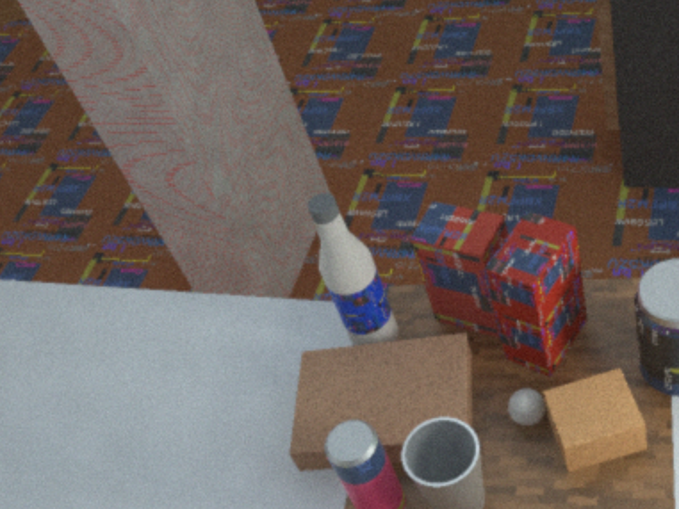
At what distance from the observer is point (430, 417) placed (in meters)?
1.02

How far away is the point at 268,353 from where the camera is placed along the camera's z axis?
1.20 metres

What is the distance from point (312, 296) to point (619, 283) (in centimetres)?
135.7

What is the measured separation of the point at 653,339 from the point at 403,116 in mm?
1920

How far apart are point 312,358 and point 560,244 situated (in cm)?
32.7

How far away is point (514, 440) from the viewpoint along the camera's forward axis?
1021mm

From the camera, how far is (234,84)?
213.7 centimetres

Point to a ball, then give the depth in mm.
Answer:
[526,406], 1001 mm

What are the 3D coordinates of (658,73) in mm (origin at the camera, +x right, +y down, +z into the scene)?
(703, -399, 2084)

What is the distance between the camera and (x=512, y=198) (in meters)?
2.46

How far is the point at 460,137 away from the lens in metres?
2.67

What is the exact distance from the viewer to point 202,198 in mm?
2097

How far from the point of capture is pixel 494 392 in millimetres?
1069

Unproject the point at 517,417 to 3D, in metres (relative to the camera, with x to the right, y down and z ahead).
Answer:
(0.190, 0.174, 1.008)

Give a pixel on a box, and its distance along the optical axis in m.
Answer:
(380, 392), 1.064 m

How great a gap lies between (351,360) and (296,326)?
0.14 meters
